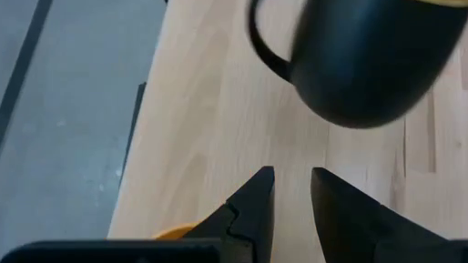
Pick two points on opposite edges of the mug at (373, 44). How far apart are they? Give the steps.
Physical span ≈ 12.5 cm
Opposite edges: (252, 44), (454, 44)
Apparent span = 454 − 252 = 202 px
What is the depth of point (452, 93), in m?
0.46
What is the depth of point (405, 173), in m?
0.43
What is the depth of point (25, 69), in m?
1.37
